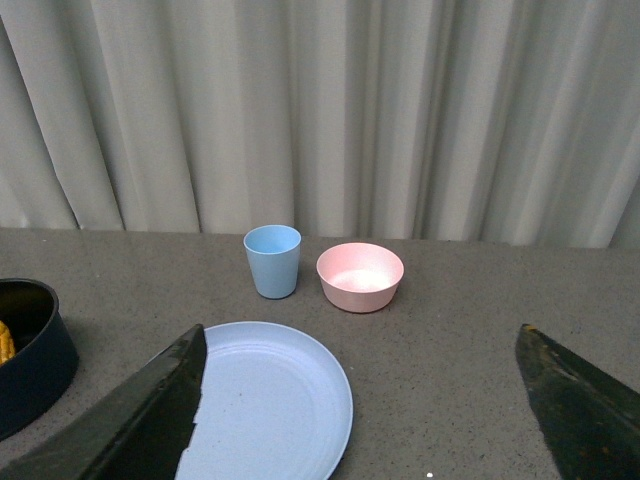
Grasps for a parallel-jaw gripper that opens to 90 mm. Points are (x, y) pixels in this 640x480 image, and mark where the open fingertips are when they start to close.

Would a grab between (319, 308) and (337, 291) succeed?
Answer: Yes

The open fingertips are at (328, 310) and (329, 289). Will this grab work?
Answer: No

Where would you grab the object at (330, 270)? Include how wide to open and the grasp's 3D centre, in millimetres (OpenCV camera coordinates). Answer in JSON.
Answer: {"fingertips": [[370, 277], [410, 271]], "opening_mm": 61, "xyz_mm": [102, 43, 578]}

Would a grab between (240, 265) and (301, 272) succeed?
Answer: Yes

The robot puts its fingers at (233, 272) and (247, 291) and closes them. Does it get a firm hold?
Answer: No

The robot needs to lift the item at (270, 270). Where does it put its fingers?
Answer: [[246, 273], [305, 263]]

